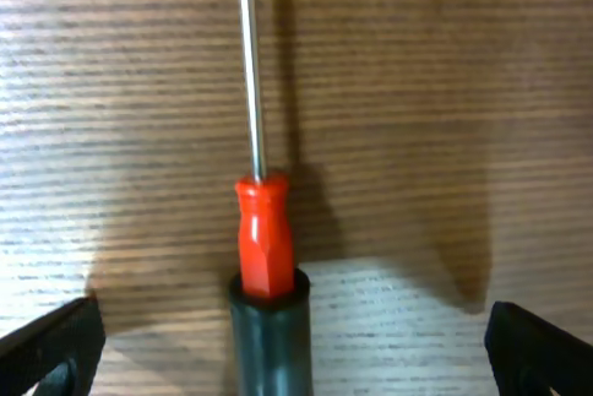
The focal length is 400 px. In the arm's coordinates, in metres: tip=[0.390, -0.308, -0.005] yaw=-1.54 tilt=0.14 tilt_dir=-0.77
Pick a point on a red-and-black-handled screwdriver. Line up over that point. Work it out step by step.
Red-and-black-handled screwdriver: at (264, 249)
Where the gripper would land: (294, 319)
Gap right in the image ≈ -0.006 m
Gap up in the image ≈ 0.024 m
Image right, in the arm's axes = (cos(yaw), sin(yaw)) = (cos(-1.54), sin(-1.54)) = (0.031, -1.000)
Image up, in the arm's axes = (-sin(yaw), cos(yaw)) = (1.000, 0.031)
Move = gap right * image right + gap up * image up = -0.006 * (0.031, -1.000) + 0.024 * (1.000, 0.031) = (0.024, 0.007) m
Target = tip + move = (0.390, -0.308) + (0.024, 0.007) = (0.414, -0.301) m
Distance to move = sqrt(0.024^2 + 0.007^2) = 0.025 m
Lined up before moving (within 0.02 m)? 0.025 >= 0.02, so no
